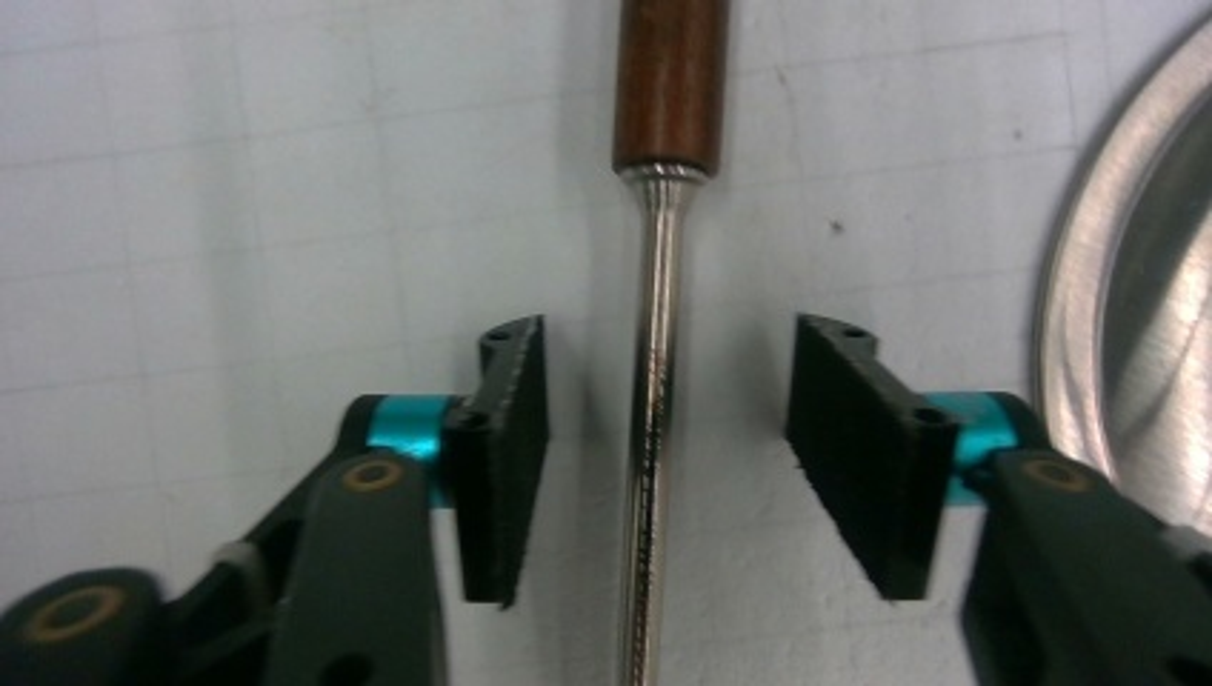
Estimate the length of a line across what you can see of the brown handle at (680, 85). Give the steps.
Actual size: about 1.6 cm
Edges: (620, 82), (722, 88)
Size in the image = sqrt((722 - 620)^2 + (88 - 82)^2) = 102 px
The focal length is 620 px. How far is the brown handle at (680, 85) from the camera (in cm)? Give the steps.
Distance = focal length * actual size / size in the image = 620 * 1.6 / 102 = 9.7 cm
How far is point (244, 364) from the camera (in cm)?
10.5
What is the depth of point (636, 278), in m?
0.103
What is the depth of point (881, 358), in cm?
10.3
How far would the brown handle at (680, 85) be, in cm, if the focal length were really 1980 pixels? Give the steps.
Distance = focal length * actual size / size in the image = 1980 * 1.6 / 102 = 31.1 cm
